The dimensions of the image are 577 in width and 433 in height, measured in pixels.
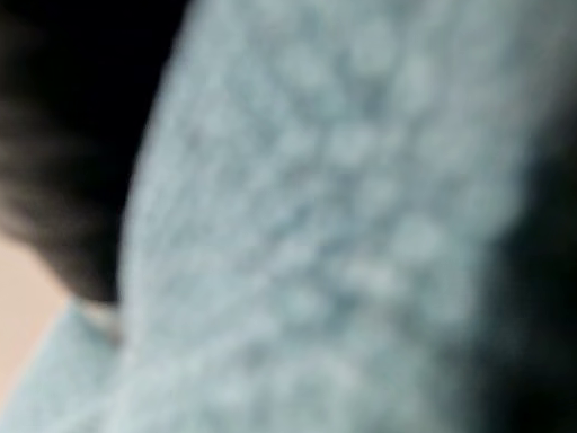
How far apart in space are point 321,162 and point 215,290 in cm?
2.8

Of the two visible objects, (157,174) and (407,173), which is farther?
(157,174)

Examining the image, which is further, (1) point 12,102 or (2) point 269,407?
(1) point 12,102

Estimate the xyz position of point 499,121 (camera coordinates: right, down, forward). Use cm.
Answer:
(2.9, -1.3, 4.9)

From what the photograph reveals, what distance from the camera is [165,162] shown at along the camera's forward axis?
74 mm

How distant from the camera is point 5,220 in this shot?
7.2cm

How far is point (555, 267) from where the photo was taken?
0.049 metres

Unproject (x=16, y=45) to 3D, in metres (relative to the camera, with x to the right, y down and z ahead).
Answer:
(-0.055, -0.035, 0.077)

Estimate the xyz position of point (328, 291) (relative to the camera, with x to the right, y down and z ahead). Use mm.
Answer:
(6, 11, 52)

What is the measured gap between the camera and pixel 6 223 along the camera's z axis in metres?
0.072

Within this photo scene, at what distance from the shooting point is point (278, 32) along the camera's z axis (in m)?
0.063

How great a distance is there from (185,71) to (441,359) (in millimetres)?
69

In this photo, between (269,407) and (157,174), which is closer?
(269,407)

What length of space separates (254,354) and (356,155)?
0.112 ft

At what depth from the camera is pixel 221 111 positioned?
0.223 feet

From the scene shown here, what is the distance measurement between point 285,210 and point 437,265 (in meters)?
0.025

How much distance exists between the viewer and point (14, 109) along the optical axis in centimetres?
7.7

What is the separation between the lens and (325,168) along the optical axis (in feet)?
0.188

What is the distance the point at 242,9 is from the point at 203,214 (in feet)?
0.121

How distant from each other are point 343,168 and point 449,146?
0.050 feet

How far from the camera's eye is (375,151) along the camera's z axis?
55 mm
